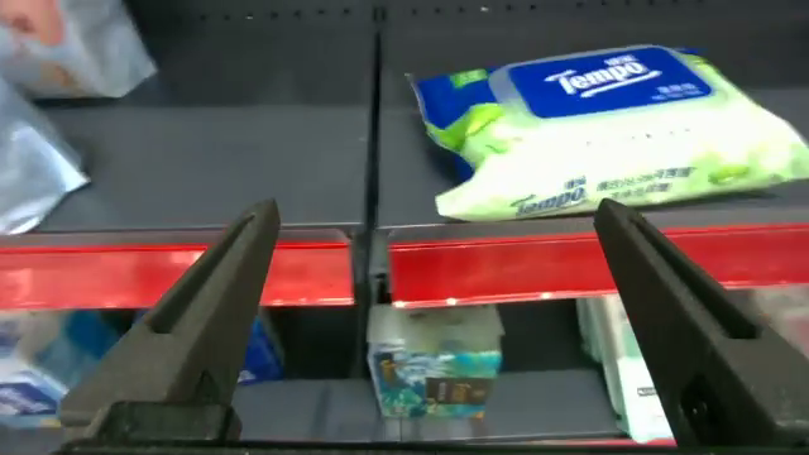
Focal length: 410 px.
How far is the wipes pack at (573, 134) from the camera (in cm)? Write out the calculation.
Physical size: about 16.7 cm
Opposite edges: (450, 151), (765, 109)
Size in the image = sqrt((765 - 450)^2 + (151 - 109)^2) = 318 px
Distance from the camera = focal length * physical size / size in the image = 410 * 16.7 / 318 = 21.5 cm
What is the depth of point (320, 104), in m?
0.330
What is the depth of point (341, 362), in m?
0.617
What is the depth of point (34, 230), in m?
0.242
